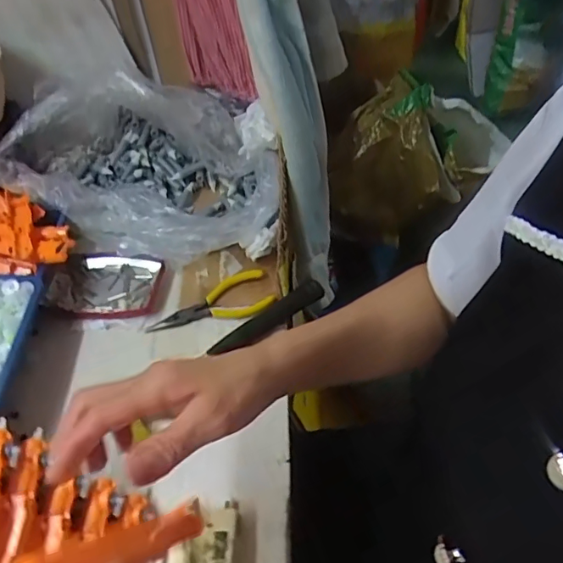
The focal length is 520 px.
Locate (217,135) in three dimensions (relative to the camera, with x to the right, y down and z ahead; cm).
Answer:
(-7.6, -17.4, 62.0)

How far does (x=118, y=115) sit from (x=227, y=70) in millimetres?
148

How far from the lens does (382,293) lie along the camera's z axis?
41.1 cm

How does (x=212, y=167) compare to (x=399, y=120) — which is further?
(x=399, y=120)

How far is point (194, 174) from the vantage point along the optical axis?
626mm

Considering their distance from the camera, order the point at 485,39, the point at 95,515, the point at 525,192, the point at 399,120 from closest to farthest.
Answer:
the point at 525,192
the point at 95,515
the point at 399,120
the point at 485,39

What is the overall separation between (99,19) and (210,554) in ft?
2.002

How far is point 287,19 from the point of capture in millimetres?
479

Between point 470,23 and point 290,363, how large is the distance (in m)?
1.925

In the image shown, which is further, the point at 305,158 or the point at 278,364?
the point at 305,158

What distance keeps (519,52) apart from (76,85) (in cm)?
155.9

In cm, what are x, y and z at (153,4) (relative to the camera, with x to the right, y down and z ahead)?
(-16.2, -35.1, 65.9)

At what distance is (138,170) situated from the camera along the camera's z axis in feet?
2.056

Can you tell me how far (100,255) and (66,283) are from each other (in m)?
0.046

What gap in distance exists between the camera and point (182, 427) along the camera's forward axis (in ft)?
0.882

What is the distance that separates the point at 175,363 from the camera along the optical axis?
0.981ft

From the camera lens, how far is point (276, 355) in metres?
0.317

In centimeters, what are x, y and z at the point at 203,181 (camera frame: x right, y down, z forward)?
(-9.6, -12.1, 63.5)

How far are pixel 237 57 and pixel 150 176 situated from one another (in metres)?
0.174

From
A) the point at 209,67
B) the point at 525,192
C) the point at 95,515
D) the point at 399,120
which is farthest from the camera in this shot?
the point at 399,120

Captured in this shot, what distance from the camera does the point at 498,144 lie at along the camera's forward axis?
102.2 centimetres

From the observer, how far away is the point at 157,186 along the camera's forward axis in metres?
0.622

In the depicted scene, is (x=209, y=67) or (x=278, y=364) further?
(x=209, y=67)
